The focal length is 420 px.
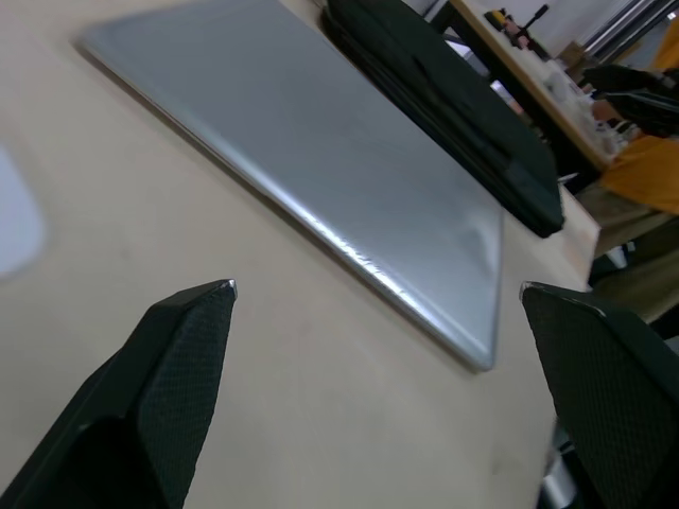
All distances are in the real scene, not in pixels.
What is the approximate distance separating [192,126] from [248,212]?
63mm

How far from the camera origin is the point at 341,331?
20.8cm

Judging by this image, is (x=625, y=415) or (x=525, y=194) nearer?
(x=625, y=415)

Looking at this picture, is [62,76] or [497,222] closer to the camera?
[62,76]

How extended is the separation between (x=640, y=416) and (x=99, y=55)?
291 millimetres

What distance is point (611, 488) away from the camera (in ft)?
0.224

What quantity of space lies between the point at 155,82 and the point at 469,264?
0.247 meters

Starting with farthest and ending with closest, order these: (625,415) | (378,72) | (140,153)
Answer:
(378,72)
(140,153)
(625,415)

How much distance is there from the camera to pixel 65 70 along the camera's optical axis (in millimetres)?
216

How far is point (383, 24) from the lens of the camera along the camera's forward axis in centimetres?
51.7

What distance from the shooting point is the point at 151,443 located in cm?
6.0

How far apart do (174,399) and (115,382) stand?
0.010m

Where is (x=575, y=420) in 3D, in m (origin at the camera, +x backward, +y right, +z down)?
(-0.079, 0.045, 0.032)

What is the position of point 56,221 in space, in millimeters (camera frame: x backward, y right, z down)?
(-159, -109, -13)

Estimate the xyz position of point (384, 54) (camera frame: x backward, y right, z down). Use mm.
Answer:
(-471, 51, -226)

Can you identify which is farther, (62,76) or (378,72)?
(378,72)

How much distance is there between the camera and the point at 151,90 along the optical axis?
0.240 meters

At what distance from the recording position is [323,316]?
0.207m

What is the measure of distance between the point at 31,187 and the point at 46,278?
0.042m

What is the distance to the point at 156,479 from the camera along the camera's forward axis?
62 mm

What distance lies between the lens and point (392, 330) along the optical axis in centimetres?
22.9

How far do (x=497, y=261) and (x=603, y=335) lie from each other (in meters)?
0.298

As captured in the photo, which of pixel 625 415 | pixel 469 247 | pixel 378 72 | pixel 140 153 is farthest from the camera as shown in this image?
pixel 378 72
